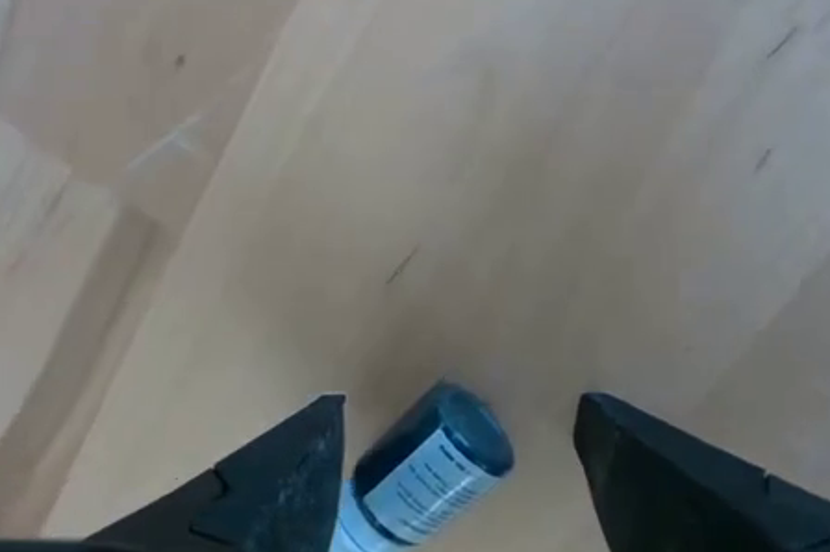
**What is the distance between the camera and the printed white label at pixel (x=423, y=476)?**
9.8 centimeters.

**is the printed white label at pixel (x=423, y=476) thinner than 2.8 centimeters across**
Yep.

